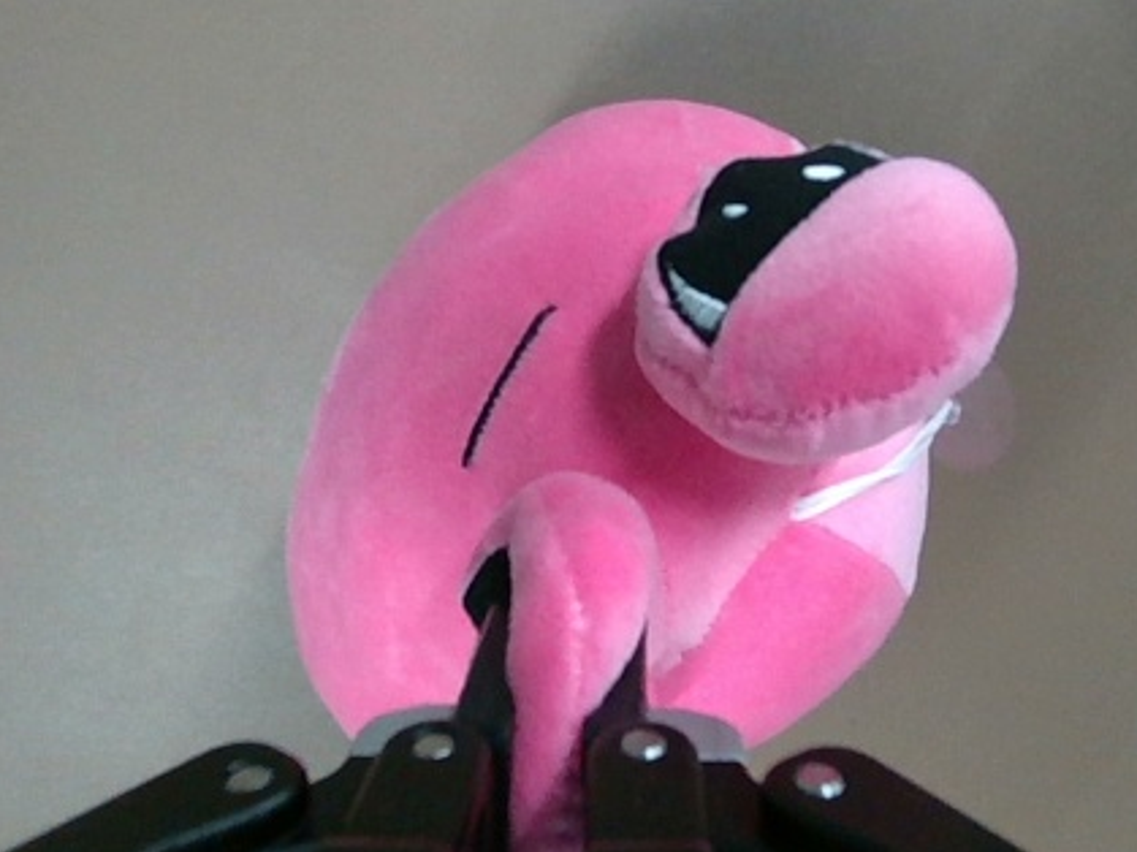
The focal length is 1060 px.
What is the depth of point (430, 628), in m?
0.185
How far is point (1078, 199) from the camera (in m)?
0.470
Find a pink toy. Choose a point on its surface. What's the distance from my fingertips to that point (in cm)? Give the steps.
Where the fingertips would meet: at (565, 710), depth: about 16.4 cm
Pink toy: at (663, 362), depth: about 16.0 cm
Ahead = object depth - fingertip depth = 16.0 - 16.4 = -0.4 cm
Right of the fingertips: about 1.5 cm
Down from the fingertips: about -5.5 cm
Straight-line distance = sqrt(ahead^2 + right^2 + down^2) = sqrt((-0.4)^2 + 1.5^2 + (-5.5)^2) = 5.7 cm
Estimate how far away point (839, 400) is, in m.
0.149
